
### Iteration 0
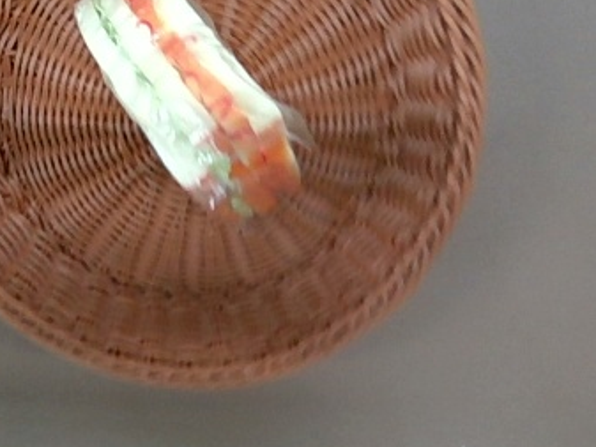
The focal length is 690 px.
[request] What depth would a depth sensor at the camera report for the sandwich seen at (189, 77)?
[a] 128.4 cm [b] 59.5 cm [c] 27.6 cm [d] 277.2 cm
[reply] [c]
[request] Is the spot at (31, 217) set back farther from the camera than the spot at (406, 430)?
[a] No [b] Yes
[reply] [a]
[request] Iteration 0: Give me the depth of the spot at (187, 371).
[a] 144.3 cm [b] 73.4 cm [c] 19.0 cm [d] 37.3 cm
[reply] [d]

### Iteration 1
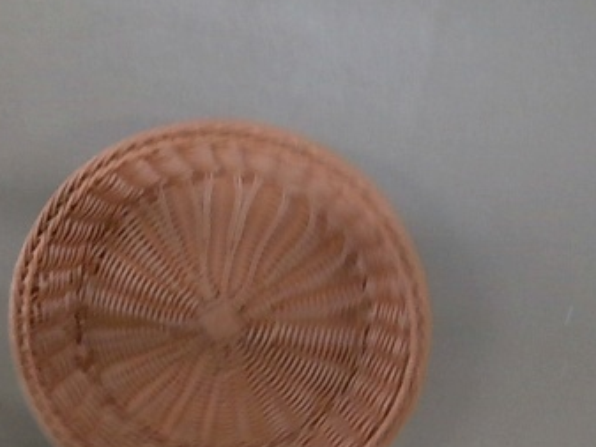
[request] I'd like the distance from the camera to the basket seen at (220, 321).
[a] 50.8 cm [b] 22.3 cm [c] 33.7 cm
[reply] [a]
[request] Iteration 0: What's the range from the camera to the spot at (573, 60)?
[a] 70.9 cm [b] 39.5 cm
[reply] [b]

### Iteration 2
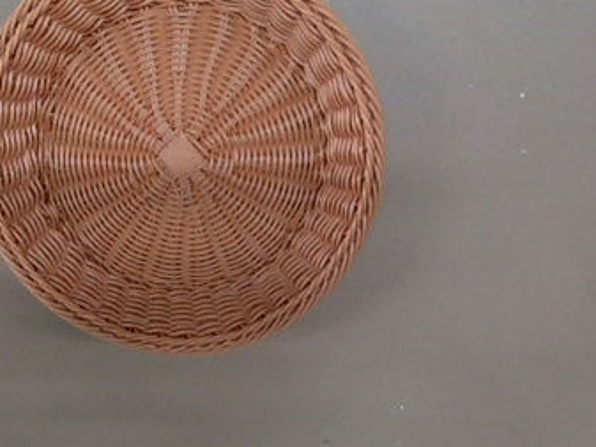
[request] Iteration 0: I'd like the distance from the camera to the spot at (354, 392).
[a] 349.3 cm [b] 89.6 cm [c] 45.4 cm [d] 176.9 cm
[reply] [c]
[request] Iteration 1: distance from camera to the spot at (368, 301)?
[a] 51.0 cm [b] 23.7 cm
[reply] [a]
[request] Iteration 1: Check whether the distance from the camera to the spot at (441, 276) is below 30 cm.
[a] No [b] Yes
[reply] [a]
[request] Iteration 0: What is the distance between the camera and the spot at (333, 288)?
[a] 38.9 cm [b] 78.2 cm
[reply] [a]
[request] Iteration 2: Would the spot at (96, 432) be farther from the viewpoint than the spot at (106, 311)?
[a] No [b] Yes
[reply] [b]
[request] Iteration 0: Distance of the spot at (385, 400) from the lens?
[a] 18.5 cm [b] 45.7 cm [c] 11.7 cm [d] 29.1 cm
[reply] [b]
